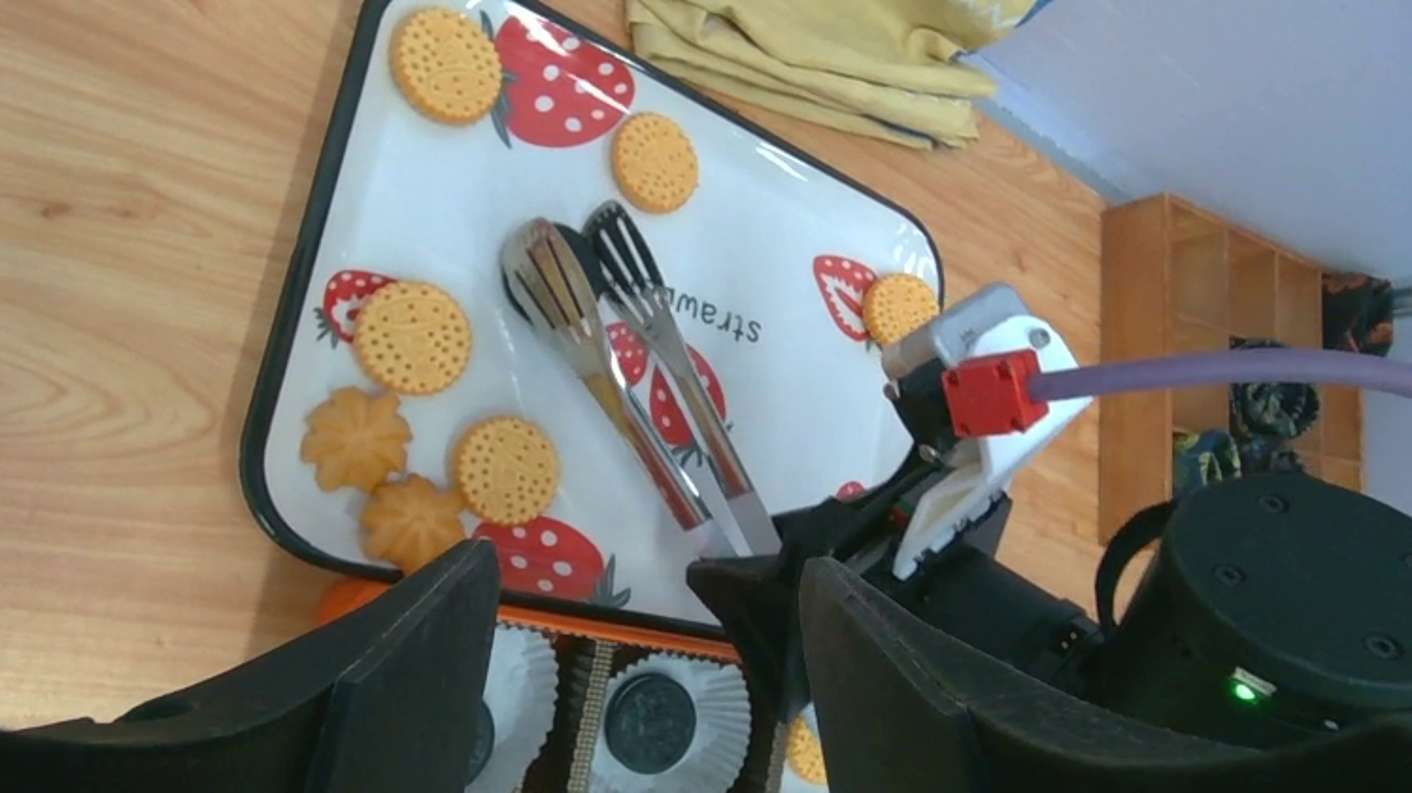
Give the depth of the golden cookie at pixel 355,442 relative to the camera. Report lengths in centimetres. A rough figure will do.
33 centimetres
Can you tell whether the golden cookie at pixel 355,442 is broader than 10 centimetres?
no
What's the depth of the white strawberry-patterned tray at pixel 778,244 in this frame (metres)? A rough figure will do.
0.45 metres
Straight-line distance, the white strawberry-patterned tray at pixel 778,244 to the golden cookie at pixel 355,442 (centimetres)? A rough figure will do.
25 centimetres
